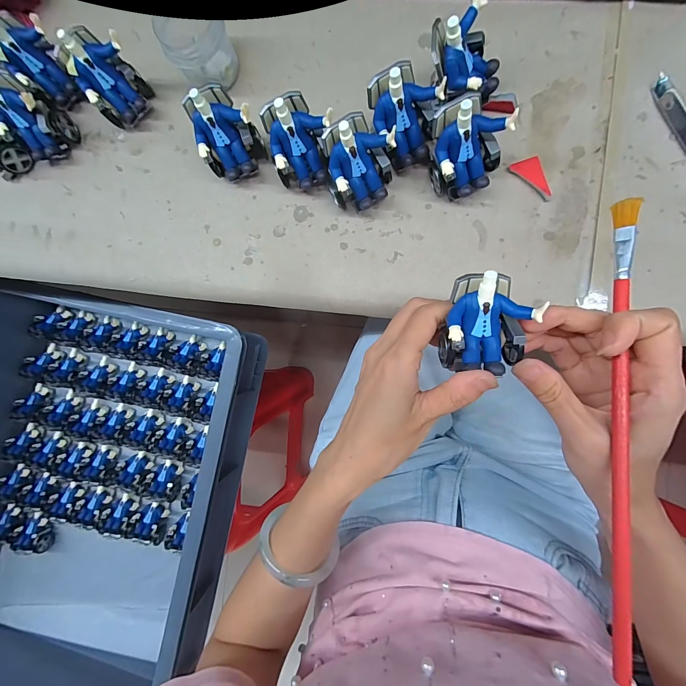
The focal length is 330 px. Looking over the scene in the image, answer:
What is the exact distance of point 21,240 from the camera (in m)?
0.321

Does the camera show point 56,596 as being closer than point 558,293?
No

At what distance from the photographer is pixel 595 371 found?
0.217 m

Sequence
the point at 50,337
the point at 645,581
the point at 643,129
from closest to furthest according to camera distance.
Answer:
the point at 645,581, the point at 643,129, the point at 50,337

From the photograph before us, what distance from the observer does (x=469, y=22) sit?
22.8 centimetres

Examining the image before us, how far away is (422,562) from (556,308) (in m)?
0.227

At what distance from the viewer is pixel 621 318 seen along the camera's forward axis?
179 millimetres

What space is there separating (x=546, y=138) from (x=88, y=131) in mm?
416

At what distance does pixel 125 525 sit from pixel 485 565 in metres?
0.521

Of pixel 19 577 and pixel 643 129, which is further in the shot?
pixel 19 577

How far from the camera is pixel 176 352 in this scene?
0.516m

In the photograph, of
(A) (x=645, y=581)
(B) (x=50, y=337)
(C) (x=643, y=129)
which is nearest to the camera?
(A) (x=645, y=581)

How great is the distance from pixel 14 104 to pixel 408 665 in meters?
0.516

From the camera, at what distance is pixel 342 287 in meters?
0.278

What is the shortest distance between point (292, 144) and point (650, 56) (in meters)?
0.290

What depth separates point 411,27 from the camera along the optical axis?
0.279 meters

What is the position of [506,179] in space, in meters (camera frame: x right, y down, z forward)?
(0.131, -0.131, 0.265)

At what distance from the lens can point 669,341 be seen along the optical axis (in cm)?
17.4

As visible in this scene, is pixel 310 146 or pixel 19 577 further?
pixel 19 577

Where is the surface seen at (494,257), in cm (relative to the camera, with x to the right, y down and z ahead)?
(12.1, -6.8, 26.4)

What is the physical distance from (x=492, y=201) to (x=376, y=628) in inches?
13.93

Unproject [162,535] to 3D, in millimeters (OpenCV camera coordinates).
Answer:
(-279, 298, 512)

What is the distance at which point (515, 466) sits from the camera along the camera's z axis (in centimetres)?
35.5
